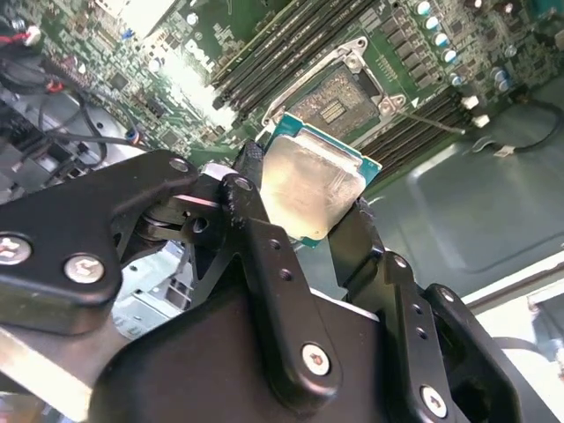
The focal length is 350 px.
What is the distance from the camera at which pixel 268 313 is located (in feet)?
0.221

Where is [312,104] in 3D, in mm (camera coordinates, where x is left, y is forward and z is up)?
(-26, 281, 85)

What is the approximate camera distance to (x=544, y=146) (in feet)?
0.784

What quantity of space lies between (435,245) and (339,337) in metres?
0.195

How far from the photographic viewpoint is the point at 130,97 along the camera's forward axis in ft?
0.931

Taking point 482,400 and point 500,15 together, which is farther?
point 500,15

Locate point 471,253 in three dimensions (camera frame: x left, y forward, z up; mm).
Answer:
(-123, 224, -28)

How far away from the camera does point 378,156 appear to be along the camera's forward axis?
30.9 cm

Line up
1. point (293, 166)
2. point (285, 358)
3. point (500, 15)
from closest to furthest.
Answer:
point (285, 358) → point (293, 166) → point (500, 15)

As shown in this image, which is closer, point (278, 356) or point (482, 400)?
point (278, 356)

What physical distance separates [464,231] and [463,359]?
165mm

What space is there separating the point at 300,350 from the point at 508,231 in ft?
0.680

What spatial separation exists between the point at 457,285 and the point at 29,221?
0.218m

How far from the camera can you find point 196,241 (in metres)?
0.107

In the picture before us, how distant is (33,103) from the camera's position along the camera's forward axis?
275 mm

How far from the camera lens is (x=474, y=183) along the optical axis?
26.3 cm

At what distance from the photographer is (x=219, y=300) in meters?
0.073

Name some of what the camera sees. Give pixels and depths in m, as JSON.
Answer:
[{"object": "cpu", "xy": [316, 181], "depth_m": 0.140}]
